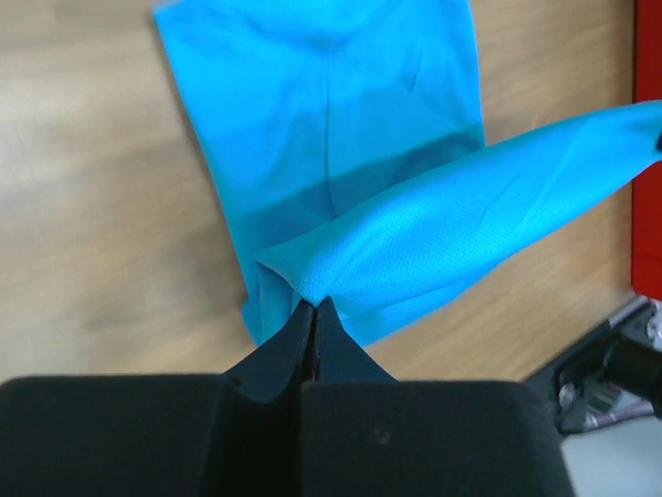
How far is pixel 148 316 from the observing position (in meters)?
0.236

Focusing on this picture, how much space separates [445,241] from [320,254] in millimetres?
54

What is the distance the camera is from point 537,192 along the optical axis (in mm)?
182

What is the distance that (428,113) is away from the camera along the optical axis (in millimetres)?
290

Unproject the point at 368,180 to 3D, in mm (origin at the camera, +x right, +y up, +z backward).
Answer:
(24, 50, -276)

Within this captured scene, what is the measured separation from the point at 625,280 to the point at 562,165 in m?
0.399

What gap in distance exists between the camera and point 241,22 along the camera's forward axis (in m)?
0.213

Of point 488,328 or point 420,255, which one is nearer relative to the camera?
point 420,255

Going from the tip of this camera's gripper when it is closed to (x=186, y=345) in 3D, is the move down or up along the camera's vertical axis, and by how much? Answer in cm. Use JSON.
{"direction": "down", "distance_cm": 3.8}

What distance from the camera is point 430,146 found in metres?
0.295

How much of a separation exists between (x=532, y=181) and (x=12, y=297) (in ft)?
0.848

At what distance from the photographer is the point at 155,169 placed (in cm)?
22.0

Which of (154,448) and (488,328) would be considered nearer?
(154,448)

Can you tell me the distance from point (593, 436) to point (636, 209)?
0.300 m

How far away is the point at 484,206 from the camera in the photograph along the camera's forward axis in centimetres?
17.2

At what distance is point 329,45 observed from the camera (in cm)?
24.1

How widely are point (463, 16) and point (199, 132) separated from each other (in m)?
0.207

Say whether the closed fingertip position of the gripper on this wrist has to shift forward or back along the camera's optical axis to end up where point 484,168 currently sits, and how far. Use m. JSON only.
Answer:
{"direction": "forward", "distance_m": 0.030}

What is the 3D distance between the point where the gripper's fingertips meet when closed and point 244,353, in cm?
14.1

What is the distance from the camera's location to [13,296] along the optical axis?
202 mm

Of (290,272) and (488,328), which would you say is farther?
(488,328)

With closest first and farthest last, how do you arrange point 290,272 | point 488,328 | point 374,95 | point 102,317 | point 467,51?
point 290,272, point 102,317, point 374,95, point 467,51, point 488,328

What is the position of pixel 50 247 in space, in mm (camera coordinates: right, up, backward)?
(-145, 3, -205)

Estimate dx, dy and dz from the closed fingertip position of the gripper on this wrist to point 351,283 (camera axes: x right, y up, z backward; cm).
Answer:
(1.3, 0.8, 0.1)

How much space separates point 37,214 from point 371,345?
0.235 m

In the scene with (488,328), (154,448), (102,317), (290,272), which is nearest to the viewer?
(154,448)

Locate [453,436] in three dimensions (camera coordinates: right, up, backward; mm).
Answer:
(9, -14, -31)
